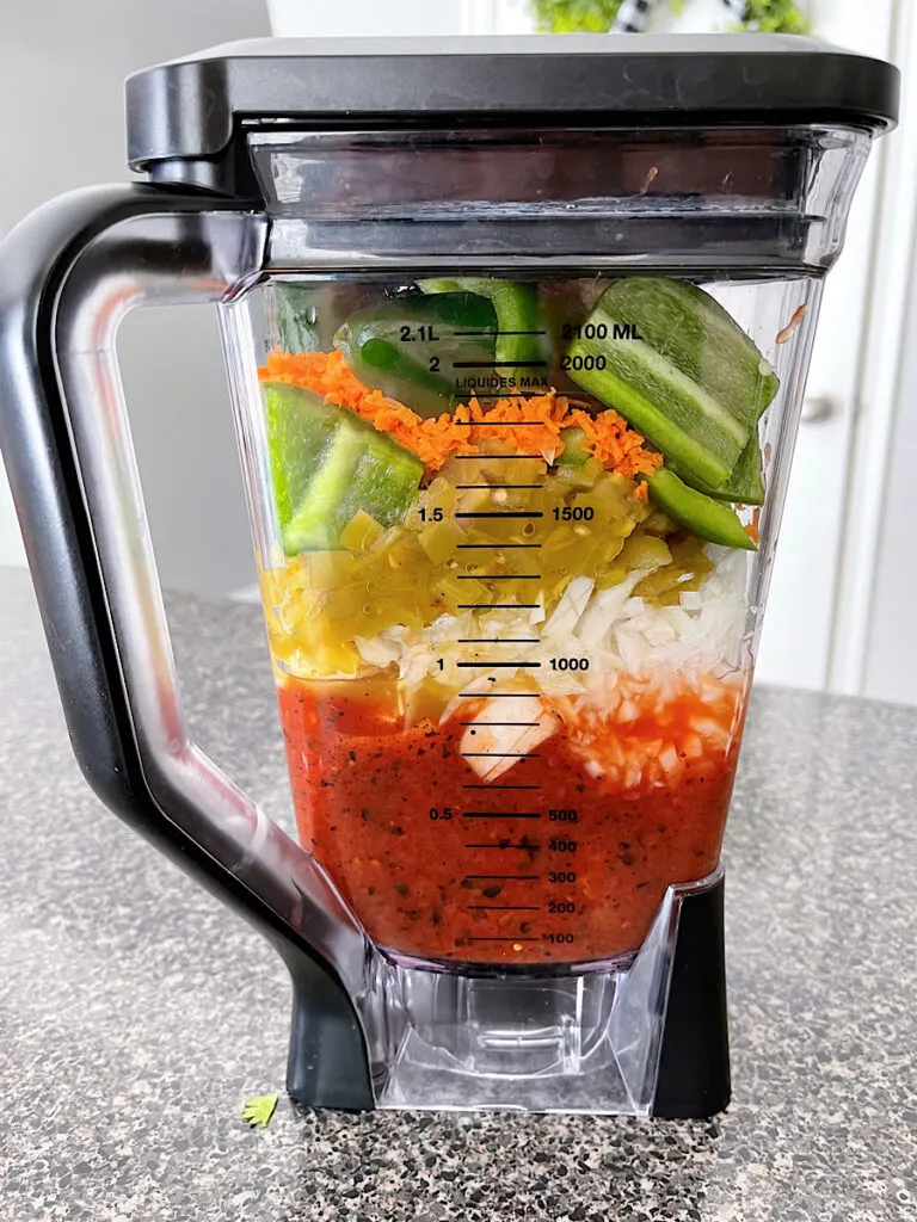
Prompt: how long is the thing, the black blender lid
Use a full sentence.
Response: A ruler laid along the black blender lid would read about 192 mm.

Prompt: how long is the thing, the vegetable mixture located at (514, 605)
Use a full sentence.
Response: A ruler laid along the vegetable mixture located at (514, 605) would read about 189 mm.

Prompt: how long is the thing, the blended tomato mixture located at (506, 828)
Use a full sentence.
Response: A ruler laid along the blended tomato mixture located at (506, 828) would read about 125 mm.

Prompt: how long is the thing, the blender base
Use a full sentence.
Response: A ruler laid along the blender base would read about 134 mm.

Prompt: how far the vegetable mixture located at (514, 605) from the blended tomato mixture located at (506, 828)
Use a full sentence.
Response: From the vegetable mixture located at (514, 605) to the blended tomato mixture located at (506, 828) it is 69 mm.

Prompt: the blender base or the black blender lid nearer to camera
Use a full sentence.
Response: In the depth comparison of the blender base and the black blender lid, the closer one is the black blender lid.

